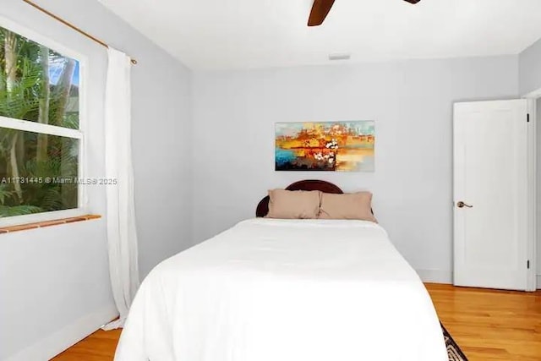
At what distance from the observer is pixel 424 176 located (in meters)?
4.13

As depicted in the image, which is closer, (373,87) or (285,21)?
(285,21)

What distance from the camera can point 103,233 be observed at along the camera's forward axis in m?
2.87

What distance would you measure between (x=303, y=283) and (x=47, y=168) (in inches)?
78.0

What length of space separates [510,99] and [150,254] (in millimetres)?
4244

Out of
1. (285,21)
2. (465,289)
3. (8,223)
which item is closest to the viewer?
(8,223)

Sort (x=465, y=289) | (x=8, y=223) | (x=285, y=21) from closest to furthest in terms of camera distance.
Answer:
(x=8, y=223)
(x=285, y=21)
(x=465, y=289)

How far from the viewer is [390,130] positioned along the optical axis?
4184 millimetres

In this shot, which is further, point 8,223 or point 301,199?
point 301,199

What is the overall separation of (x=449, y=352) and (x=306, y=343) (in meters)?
1.27

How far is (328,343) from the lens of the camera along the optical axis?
165 centimetres

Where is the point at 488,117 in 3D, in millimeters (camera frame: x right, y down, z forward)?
(2347, -683, 3857)

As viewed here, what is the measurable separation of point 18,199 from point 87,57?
46.7 inches

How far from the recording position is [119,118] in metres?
2.94

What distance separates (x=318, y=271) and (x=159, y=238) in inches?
96.9

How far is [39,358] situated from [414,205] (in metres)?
3.75

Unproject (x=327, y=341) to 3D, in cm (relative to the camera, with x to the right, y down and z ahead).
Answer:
(26, 74, 166)

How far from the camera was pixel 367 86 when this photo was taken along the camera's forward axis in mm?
4234

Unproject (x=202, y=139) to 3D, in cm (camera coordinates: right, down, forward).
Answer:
(-88, -53, 463)

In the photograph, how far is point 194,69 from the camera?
4.60 m

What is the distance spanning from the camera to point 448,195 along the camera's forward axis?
4090 millimetres

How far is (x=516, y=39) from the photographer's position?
352 cm

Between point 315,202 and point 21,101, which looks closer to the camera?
point 21,101
